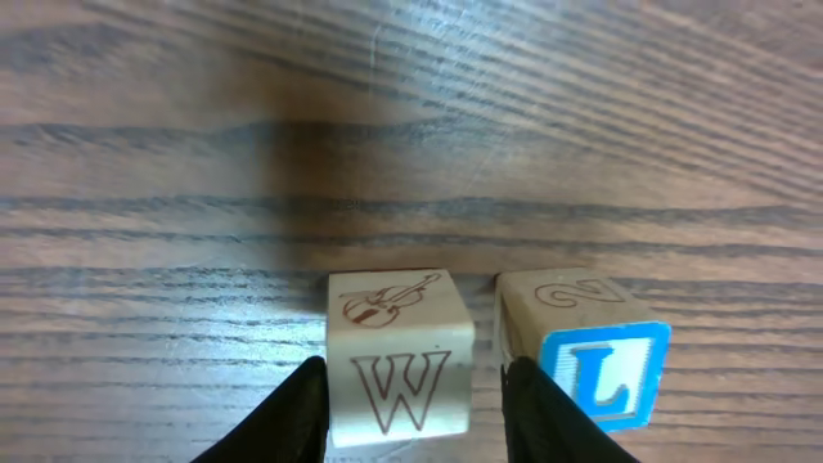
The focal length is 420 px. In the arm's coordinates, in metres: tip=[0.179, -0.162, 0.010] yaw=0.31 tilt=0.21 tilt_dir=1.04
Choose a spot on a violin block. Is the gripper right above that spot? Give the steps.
Violin block: at (401, 326)
Where the gripper would land: (408, 379)
Gap right in the picture ≈ -0.002 m
Gap up in the picture ≈ 0.019 m
Picture right, in the arm's axes = (cos(yaw), sin(yaw)) = (cos(0.31), sin(0.31)) = (0.952, 0.305)
Picture up, in the arm's axes = (-sin(yaw), cos(yaw)) = (-0.305, 0.952)
Move = gap right × picture right + gap up × picture up = -0.002 × (0.952, 0.305) + 0.019 × (-0.305, 0.952) = (-0.008, 0.017) m
New position = tip + move = (0.179, -0.162) + (-0.008, 0.017) = (0.171, -0.145) m
Distance to move = √((-0.008)² + 0.017²) = 0.019 m
Lined up (within 0.02 m)? 0.019 < 0.02, so yes
